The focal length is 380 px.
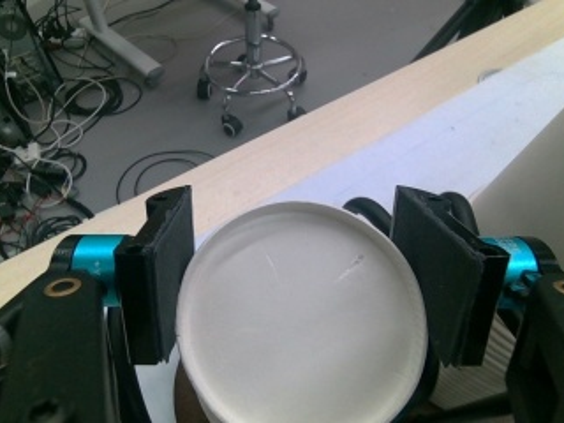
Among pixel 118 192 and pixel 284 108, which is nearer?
pixel 118 192

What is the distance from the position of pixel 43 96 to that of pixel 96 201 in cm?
49.8

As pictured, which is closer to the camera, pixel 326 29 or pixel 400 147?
pixel 400 147

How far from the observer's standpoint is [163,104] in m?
1.317

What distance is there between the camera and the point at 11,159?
3.667ft

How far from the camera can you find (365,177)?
30.7 centimetres

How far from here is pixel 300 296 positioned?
8.8cm

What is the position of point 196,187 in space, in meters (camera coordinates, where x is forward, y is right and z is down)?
(0.320, -0.073, -0.020)

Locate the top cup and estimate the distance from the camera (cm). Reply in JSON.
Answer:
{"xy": [300, 309], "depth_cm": 8.7}

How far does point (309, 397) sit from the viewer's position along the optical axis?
7.8 cm

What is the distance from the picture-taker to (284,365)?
81mm

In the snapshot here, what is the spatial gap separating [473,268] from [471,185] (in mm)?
256

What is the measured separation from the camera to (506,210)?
108mm

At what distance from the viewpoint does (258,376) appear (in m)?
0.079

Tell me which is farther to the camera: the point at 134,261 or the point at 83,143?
the point at 83,143

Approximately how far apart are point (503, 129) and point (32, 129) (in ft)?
4.421

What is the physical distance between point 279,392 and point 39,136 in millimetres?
1409

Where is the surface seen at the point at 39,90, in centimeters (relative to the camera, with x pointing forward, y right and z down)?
(125.4, -83.1, -41.4)
